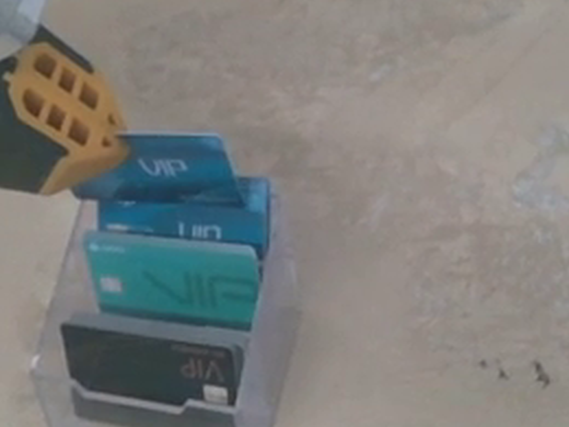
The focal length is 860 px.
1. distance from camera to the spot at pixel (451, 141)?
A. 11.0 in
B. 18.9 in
B. 18.9 in
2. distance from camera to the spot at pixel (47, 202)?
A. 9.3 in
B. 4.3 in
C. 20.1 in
C. 20.1 in
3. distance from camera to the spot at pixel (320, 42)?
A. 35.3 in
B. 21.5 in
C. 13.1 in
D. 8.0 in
B. 21.5 in
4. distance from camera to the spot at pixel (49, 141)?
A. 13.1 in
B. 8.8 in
A. 13.1 in
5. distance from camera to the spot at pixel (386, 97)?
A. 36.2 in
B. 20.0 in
B. 20.0 in
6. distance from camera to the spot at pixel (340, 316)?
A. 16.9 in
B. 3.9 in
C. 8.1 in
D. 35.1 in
A. 16.9 in
